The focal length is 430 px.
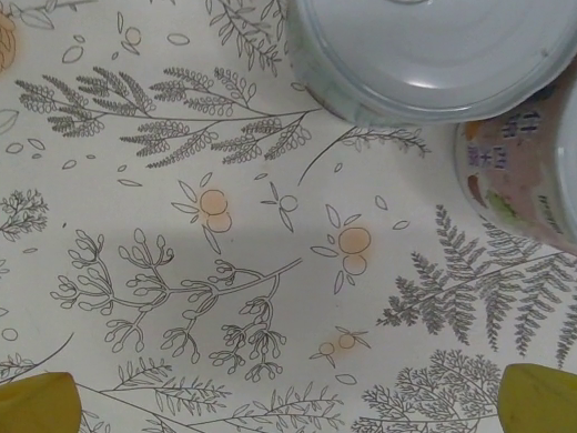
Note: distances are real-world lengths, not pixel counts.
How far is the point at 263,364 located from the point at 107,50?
0.453 ft

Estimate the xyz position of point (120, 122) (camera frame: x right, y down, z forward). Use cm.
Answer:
(-6.4, -3.6, 16.4)

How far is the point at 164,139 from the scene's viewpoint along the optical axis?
0.165 meters

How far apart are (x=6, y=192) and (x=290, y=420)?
5.91 inches

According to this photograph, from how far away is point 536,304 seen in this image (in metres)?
0.181

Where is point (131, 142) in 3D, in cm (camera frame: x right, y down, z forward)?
(-6.0, -2.8, 16.5)

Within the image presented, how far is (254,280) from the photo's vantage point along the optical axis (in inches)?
6.90

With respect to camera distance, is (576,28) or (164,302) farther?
(164,302)

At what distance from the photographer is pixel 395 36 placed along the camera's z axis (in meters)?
0.105

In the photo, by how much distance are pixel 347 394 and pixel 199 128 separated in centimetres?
12.7

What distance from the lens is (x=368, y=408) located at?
0.186 meters

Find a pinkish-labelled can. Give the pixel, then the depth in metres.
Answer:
(576, 164), 0.111 metres

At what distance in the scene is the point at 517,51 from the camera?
107 mm

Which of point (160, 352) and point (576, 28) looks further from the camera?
point (160, 352)

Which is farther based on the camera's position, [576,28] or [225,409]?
[225,409]

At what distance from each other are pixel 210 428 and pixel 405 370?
0.089 meters

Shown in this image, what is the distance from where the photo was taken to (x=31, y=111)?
16.2 centimetres

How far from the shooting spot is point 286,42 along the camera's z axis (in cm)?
16.1
